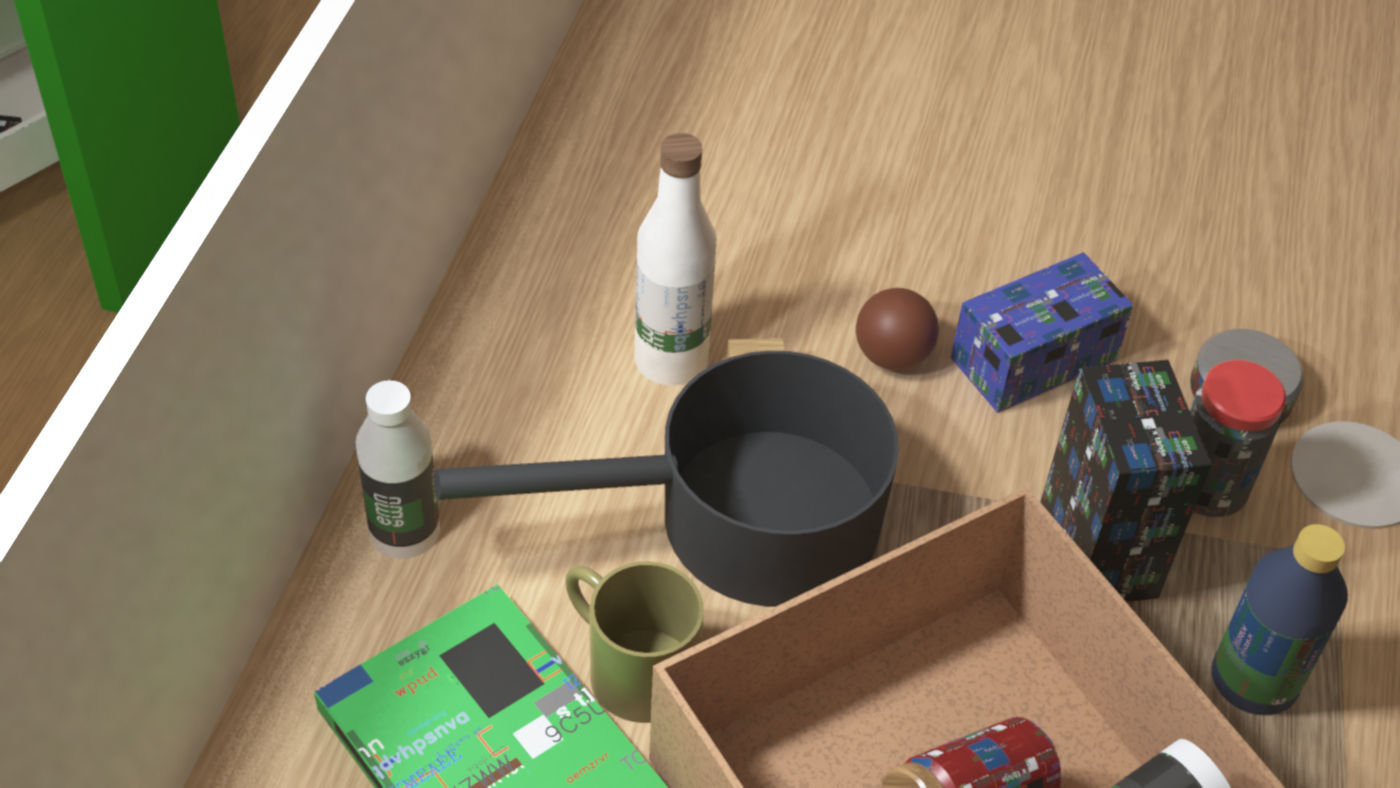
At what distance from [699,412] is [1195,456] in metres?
0.370

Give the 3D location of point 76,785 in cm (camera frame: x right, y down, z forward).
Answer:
(-36.6, 23.0, 114.5)

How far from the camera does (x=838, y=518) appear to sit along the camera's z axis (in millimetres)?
1481

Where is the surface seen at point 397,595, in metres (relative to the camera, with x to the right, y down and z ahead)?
(-0.221, 0.147, 1.424)

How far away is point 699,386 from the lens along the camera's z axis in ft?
4.770

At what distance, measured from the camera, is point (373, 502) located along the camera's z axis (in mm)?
1400

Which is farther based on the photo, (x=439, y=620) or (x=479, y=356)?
(x=479, y=356)

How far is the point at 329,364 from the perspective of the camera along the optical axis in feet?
4.606

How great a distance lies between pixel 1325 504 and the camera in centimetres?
151.0

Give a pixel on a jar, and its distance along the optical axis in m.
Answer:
(1235, 431), 1.422 m

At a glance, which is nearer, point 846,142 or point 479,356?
point 479,356

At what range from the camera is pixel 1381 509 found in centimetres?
150.9

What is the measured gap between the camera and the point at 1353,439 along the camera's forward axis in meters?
1.553

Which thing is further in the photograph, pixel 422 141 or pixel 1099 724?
pixel 422 141

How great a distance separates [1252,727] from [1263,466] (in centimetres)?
24.2

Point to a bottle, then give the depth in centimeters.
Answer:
(675, 270), 146.2 centimeters

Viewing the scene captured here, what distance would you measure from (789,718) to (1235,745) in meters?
0.306

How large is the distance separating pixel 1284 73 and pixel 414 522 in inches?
37.70

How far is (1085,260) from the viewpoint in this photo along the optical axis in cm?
157.8
